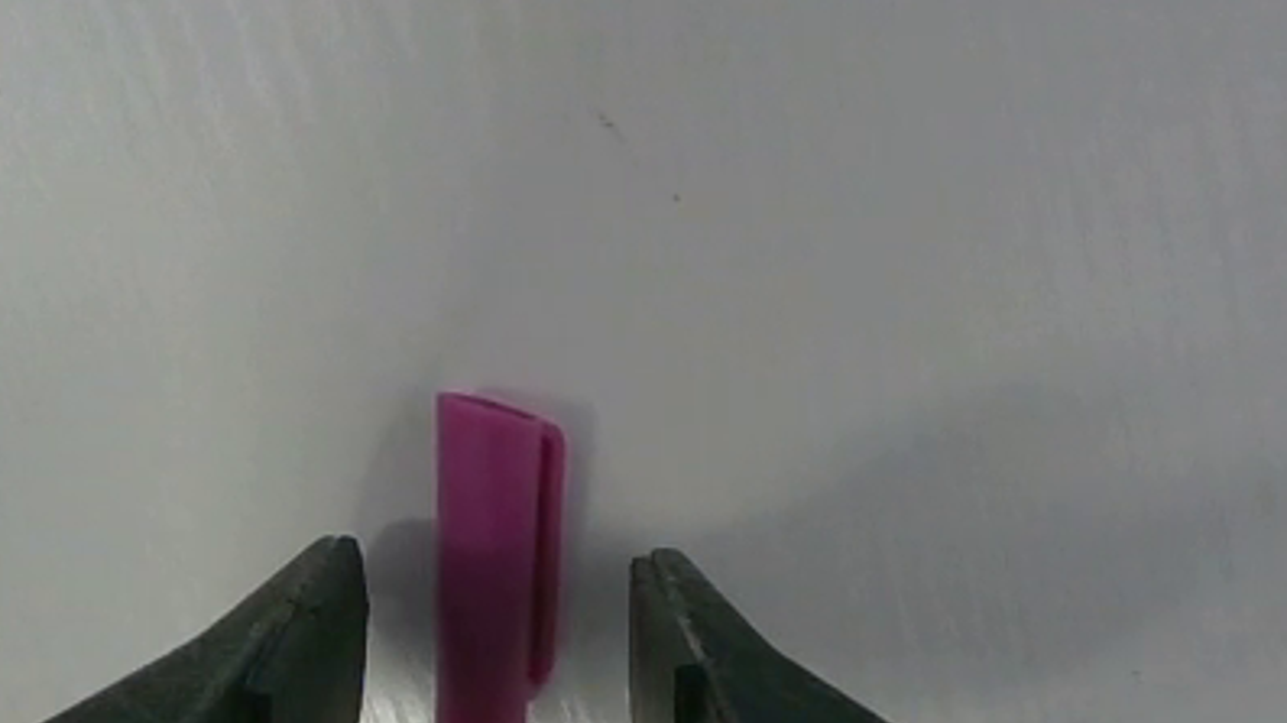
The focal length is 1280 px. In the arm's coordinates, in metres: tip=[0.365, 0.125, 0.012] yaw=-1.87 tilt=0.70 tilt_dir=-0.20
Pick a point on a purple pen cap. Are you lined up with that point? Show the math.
Purple pen cap: pixel (497, 455)
Where the gripper would land if lowered straight down: (520, 559)
Offset right in the image ~ -0.002 m
Offset up in the image ~ 0.013 m
Image right, in the arm's axes = (cos(yaw), sin(yaw)) = (cos(-1.87), sin(-1.87)) = (-0.295, -0.956)
Image up, in the arm's axes = (-sin(yaw), cos(yaw)) = (0.956, -0.295)
Move = offset right * image right + offset up * image up = -0.002 * (-0.295, -0.956) + 0.013 * (0.956, -0.295) = (0.013, -0.002) m
New position = tip + move = (0.365, 0.125) + (0.013, -0.002) = (0.378, 0.123) m
Length of the move = sqrt(0.013**2 + (-0.002)**2) = 0.013 m
Lined up (within 0.02 m)? 0.013 < 0.02, so yes
